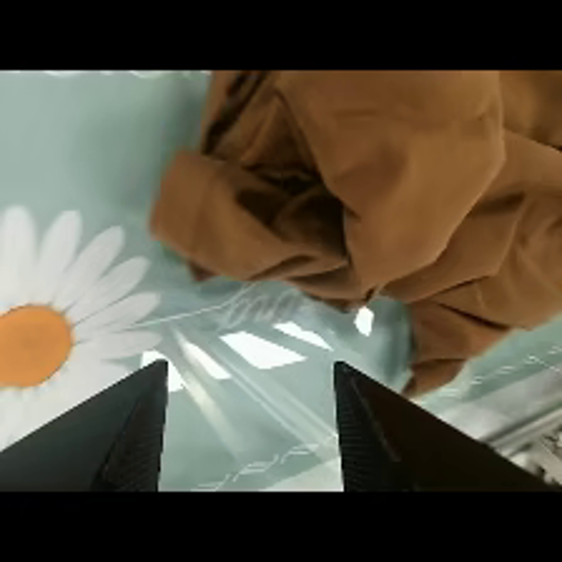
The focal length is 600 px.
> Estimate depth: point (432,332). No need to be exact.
38 cm
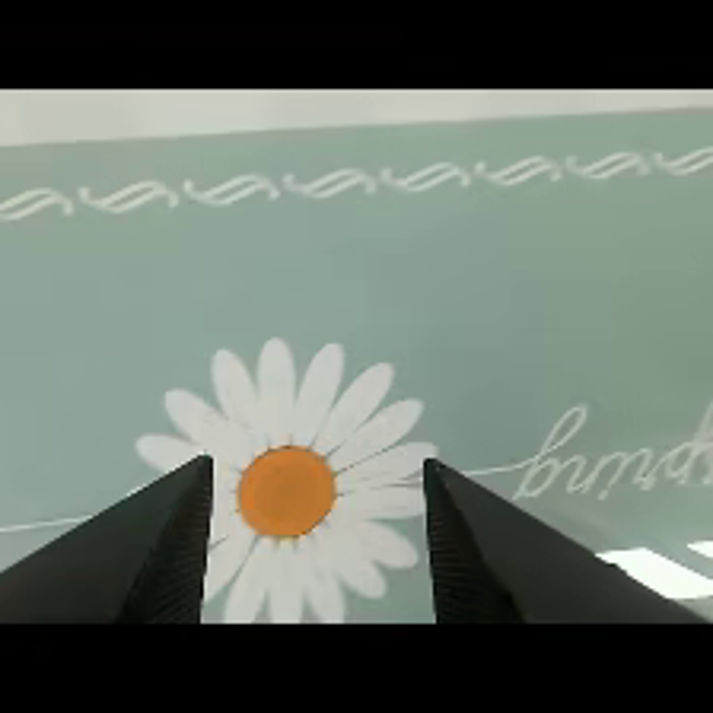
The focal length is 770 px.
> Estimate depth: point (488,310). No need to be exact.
29 cm
